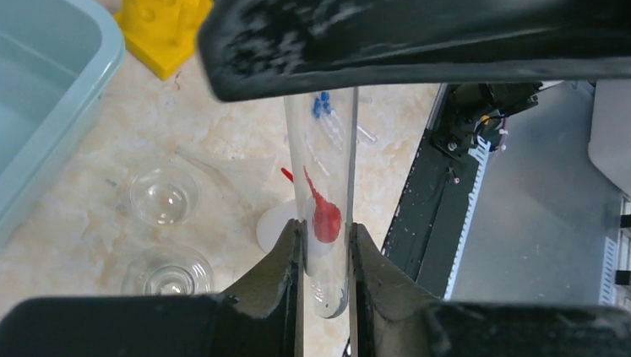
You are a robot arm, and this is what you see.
Depth to the surface at 259,146, please. Roughly is fine.
=> About 0.44 metres
Tell me how far into the scene the surface at 628,106 sits, measured from the camera. Roughly is fine.
=> About 0.70 metres
camera to the surface at 339,78 distance pls
Roughly is fine.
=> About 0.06 metres
